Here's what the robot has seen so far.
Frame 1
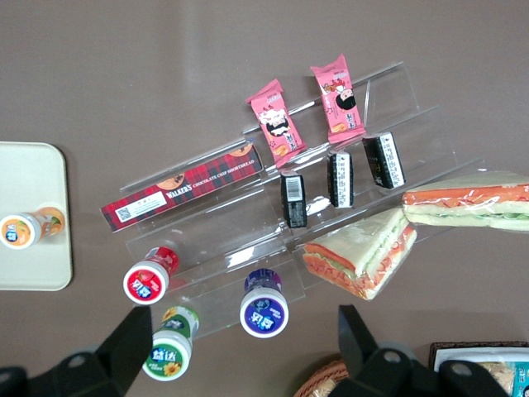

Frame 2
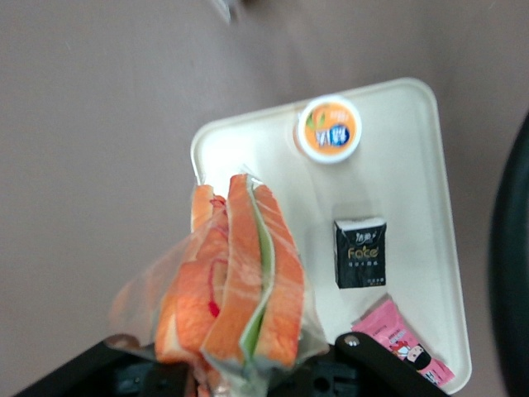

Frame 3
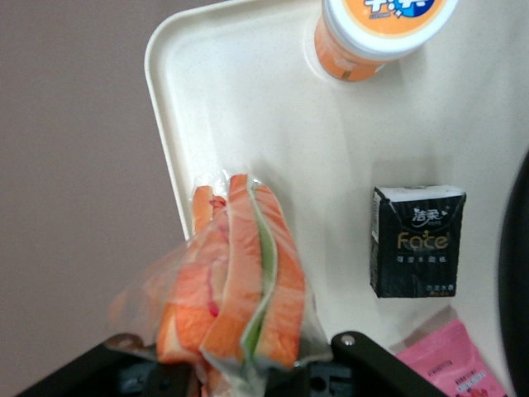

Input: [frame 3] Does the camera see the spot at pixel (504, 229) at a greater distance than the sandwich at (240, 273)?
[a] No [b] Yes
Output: [b] Yes
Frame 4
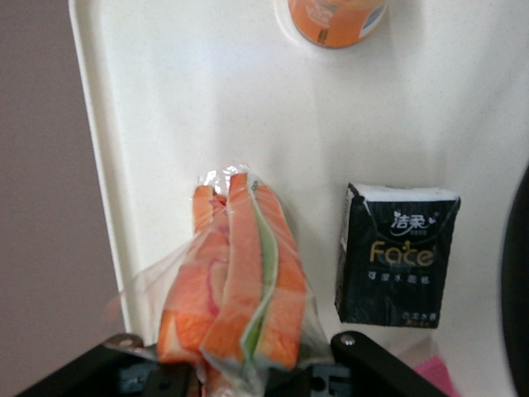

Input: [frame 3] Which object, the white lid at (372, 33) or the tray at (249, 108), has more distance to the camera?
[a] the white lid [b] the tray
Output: [b] the tray
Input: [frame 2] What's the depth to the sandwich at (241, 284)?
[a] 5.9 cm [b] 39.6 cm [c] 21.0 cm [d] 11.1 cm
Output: [d] 11.1 cm
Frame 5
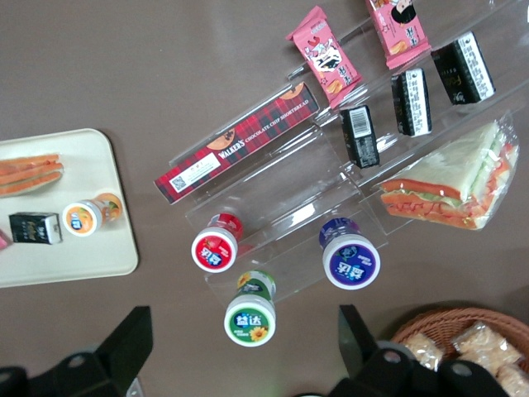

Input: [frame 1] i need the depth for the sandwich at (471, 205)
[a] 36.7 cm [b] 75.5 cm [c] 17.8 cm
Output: [a] 36.7 cm
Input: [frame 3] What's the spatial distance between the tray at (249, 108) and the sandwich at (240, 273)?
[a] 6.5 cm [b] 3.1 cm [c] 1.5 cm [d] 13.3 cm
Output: [d] 13.3 cm
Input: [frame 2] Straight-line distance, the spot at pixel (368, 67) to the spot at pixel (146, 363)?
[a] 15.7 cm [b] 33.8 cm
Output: [b] 33.8 cm
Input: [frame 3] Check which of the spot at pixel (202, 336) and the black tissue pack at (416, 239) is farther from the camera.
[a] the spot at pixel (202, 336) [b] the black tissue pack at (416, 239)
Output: [b] the black tissue pack at (416, 239)
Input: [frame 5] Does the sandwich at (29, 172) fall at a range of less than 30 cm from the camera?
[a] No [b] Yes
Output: [a] No
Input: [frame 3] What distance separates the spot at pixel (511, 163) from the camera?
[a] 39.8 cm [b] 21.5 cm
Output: [b] 21.5 cm
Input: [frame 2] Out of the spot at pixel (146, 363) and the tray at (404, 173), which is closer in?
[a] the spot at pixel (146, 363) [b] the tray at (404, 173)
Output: [a] the spot at pixel (146, 363)
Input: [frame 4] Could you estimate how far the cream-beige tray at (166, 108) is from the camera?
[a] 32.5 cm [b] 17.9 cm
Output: [b] 17.9 cm
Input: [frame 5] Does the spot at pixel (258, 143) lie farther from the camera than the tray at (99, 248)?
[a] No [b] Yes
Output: [a] No
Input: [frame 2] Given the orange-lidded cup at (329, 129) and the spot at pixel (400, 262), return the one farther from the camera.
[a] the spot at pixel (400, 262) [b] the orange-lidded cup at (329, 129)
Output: [a] the spot at pixel (400, 262)
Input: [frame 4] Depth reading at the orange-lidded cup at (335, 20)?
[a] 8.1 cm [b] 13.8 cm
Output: [b] 13.8 cm
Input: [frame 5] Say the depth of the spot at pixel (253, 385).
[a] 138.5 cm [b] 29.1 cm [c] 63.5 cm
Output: [c] 63.5 cm
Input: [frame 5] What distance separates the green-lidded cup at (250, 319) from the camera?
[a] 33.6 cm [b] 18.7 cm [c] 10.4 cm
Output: [a] 33.6 cm
